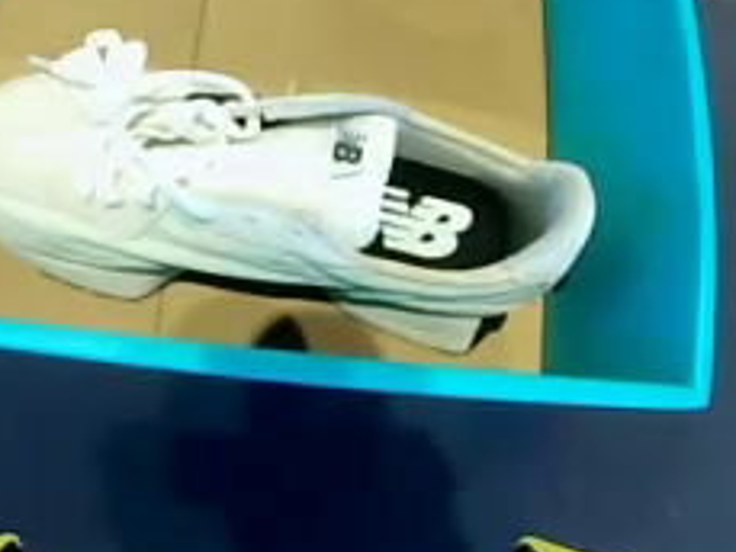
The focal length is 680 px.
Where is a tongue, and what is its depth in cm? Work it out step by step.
Position in the image: (323, 171)
Endpoints: (224, 151), (384, 186)
Apparent size = sqrt((384 - 224)**2 + (186 - 151)**2) = 164 px
Physical size ~ 6.2 cm
Distance = focal length * physical size / apparent size = 680 * 6.2 / 164 = 25.7 cm
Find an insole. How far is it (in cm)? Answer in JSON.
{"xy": [441, 219], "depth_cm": 31.0}
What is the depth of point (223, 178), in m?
0.25
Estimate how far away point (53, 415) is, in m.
0.33
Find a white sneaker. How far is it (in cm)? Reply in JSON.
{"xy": [120, 174], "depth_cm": 25.9}
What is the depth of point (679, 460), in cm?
36.4
